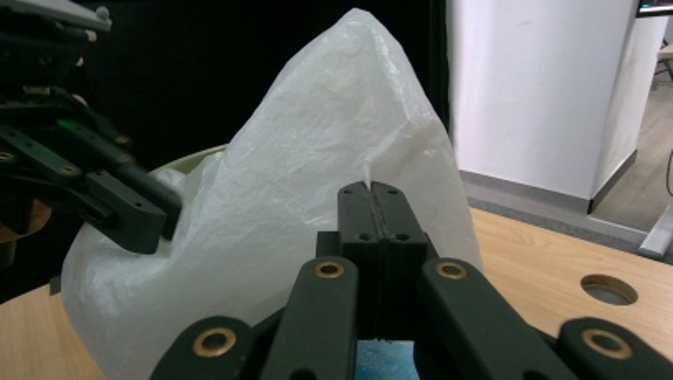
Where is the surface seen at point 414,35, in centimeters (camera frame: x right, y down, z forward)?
(31.0, -61.6, 143.0)

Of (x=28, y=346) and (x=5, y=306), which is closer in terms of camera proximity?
(x=28, y=346)

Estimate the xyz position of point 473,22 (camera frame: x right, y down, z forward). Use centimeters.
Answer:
(62.7, -76.8, 163.7)

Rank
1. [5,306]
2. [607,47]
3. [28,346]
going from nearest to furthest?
[28,346] < [5,306] < [607,47]

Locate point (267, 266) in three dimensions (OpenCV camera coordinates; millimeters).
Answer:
(-23, 26, 120)

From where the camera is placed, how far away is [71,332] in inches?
16.19

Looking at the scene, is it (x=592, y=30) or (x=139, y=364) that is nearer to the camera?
(x=139, y=364)

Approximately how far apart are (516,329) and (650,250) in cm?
170.3

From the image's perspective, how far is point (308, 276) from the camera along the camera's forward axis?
2.63 inches

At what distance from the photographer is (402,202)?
0.316ft

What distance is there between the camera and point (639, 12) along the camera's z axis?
4.290 feet

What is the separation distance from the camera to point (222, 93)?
1283mm

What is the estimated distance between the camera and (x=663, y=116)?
2.684 meters

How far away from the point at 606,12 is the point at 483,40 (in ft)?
1.485

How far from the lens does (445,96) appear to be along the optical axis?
5.802ft

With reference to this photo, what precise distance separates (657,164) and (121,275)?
263.2 centimetres

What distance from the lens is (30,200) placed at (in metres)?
0.169

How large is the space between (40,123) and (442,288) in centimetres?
21.2

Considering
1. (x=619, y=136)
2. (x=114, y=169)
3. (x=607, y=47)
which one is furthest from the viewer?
(x=619, y=136)

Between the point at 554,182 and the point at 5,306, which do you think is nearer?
the point at 5,306

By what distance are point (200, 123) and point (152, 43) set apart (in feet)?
0.939

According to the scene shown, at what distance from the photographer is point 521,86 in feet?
5.302

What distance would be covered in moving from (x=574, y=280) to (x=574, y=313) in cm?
5.5
